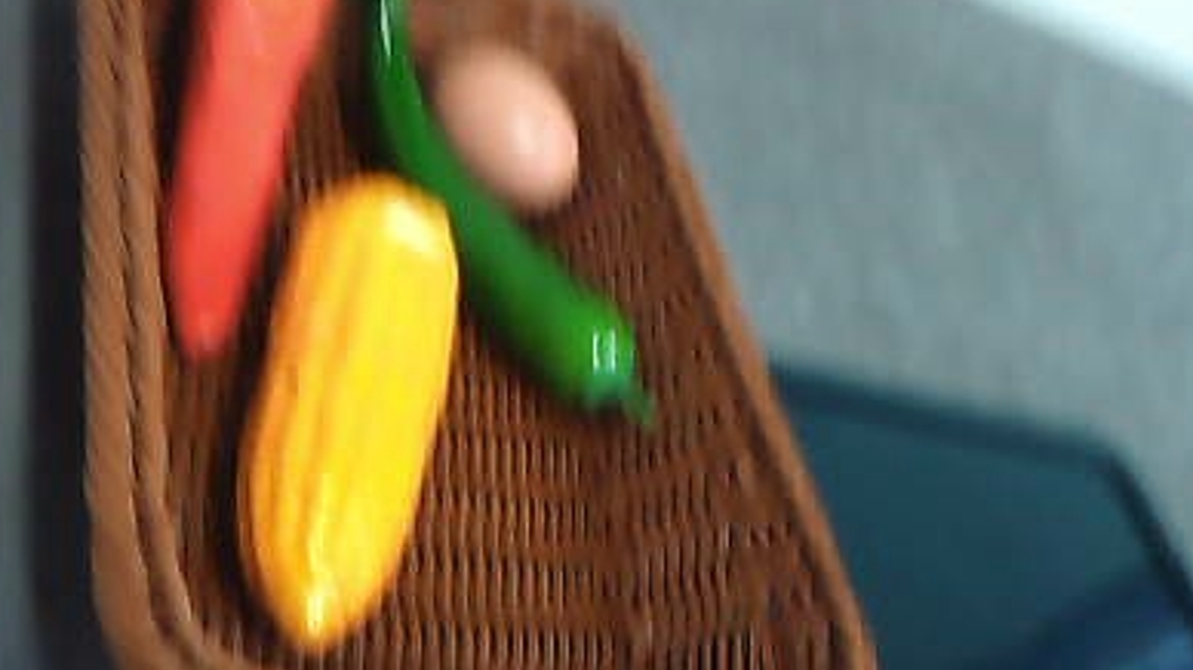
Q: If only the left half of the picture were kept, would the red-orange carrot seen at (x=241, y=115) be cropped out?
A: No
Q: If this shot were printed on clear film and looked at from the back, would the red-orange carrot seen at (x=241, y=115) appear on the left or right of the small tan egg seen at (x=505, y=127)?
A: Right
